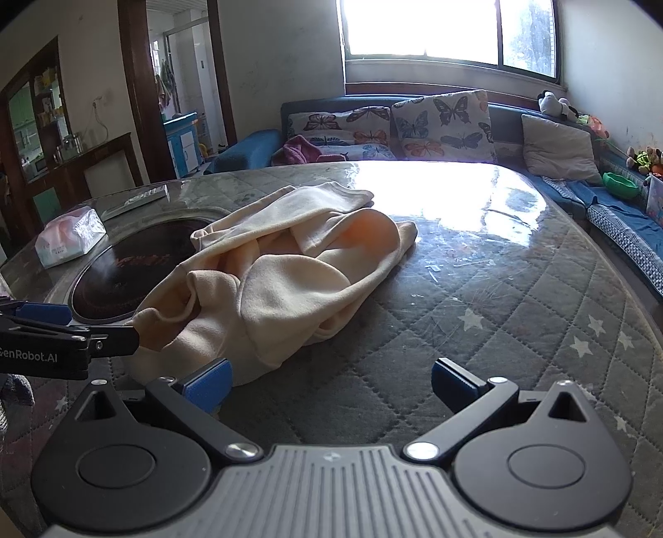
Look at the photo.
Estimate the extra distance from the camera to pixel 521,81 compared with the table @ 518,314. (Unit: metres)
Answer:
1.62 metres
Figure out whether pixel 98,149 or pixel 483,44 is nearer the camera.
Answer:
pixel 98,149
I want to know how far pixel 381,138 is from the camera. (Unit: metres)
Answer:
1.60 metres
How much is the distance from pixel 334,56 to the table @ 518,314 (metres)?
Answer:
1.97 metres
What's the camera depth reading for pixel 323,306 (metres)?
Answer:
0.19 metres
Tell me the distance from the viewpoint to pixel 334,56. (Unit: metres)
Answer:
1.53 metres
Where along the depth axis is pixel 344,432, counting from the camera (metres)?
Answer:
0.16 metres
